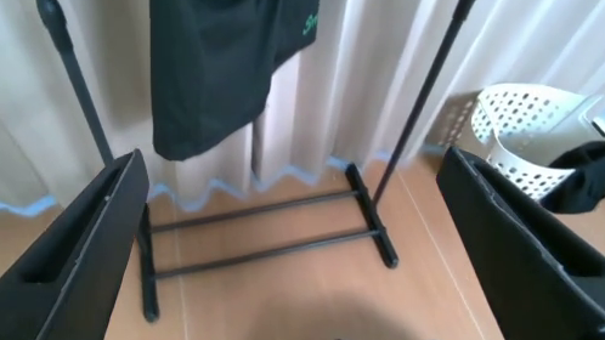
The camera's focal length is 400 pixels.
Q1. Of the spot at pixel <408, 294> and the spot at pixel <487, 102>, which one is farther from the camera?
A1. spot at pixel <487, 102>

Q2. What depth would a depth sensor at the camera report for the spot at pixel <266, 244>? (Unit: centimetres) Number only.
A2. 128

Q3. How distant is the spot at pixel <366, 154> from the spot at pixel <408, 294>? (Unit: centimetres) Number only.
A3. 48

Q4. How far away does the spot at pixel <428, 186> sit from the point where this was shot? (Unit: centimetres) Number only.
A4. 151

Q5. Please report the distance between the lens and the spot at pixel <447, 251>. (Unit: centimetres) Number only.
A5. 134

Q6. Is the spot at pixel <386, 285> more distant from the camera than 220 centimeters?
A6. nope

